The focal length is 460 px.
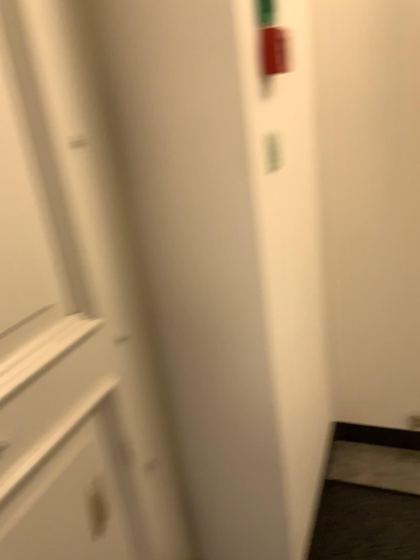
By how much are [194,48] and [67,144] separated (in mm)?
316

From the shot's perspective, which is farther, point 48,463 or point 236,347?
point 236,347

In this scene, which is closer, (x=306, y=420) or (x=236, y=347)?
(x=236, y=347)

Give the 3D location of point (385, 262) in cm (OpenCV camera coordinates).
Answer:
(63, -4, 166)

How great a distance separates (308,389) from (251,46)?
971mm

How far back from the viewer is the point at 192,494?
53.9 inches

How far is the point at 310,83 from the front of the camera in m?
1.44

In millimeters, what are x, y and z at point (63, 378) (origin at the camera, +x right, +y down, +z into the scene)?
(-260, 187, 825)

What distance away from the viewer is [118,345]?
0.98 metres

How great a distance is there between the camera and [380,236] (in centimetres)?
163

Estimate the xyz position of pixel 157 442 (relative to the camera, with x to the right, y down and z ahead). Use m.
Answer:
(-0.12, 0.41, 1.12)

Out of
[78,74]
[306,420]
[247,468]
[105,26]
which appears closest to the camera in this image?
[78,74]

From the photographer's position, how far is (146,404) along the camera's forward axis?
3.53 ft

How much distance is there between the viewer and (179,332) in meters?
1.14

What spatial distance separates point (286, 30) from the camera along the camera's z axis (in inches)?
41.3

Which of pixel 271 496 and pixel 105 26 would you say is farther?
pixel 271 496

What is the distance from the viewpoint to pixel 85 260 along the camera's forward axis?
88 cm

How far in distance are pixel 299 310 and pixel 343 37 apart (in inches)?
34.9

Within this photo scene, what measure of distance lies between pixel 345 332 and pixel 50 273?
1326 mm

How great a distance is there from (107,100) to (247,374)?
0.70 metres

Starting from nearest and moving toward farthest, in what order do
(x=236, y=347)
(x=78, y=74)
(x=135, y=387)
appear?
1. (x=78, y=74)
2. (x=135, y=387)
3. (x=236, y=347)

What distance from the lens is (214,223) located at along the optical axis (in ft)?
3.36

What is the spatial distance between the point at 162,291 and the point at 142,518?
1.76 ft
